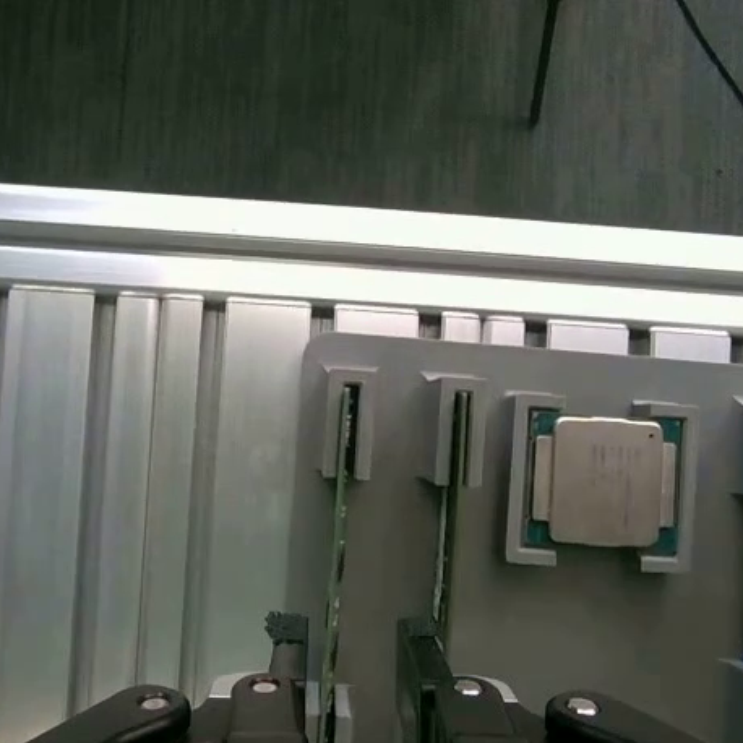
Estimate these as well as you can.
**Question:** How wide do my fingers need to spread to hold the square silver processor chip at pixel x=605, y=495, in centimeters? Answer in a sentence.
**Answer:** The real width of the square silver processor chip at pixel x=605, y=495 is roughly 3.8 centimeters.

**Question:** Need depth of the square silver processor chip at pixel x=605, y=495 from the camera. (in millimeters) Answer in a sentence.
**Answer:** The estimated depth of the square silver processor chip at pixel x=605, y=495 from the camera is 215 millimeters.

